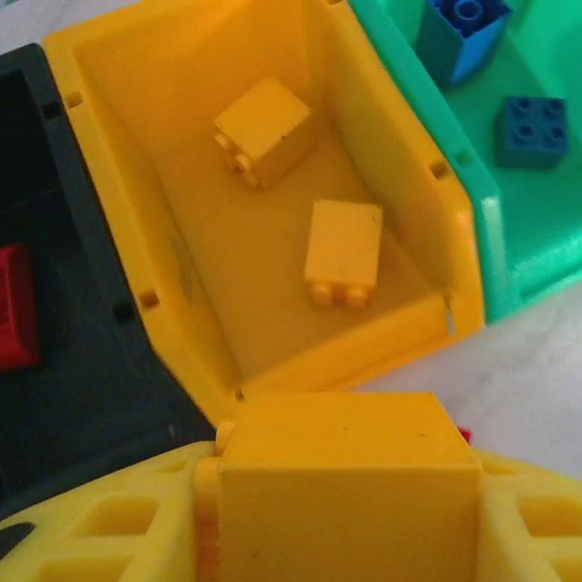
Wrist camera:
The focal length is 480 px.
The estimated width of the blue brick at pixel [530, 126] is 0.035 metres.
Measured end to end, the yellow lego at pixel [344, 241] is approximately 0.046 metres.
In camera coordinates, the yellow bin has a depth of 0.248 metres.
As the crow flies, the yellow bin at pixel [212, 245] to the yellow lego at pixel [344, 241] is 0.076 metres.
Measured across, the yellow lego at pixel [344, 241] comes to 0.031 metres.
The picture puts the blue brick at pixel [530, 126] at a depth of 0.237 metres.
